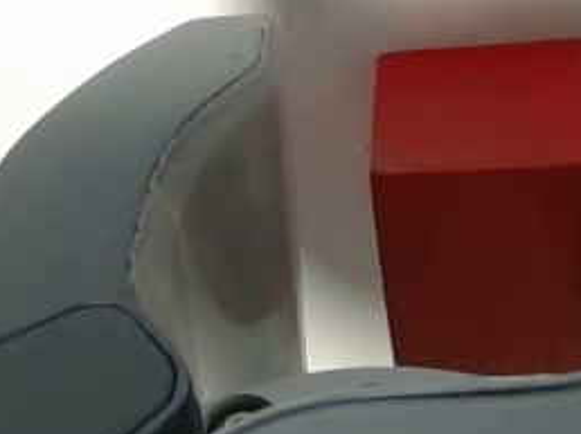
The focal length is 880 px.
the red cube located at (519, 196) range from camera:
11.8 cm
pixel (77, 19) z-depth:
16.0 cm
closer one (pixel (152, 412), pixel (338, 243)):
pixel (152, 412)
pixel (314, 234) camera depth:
18.4 cm
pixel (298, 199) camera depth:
17.9 cm
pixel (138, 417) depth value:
6.8 cm
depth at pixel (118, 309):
7.6 cm
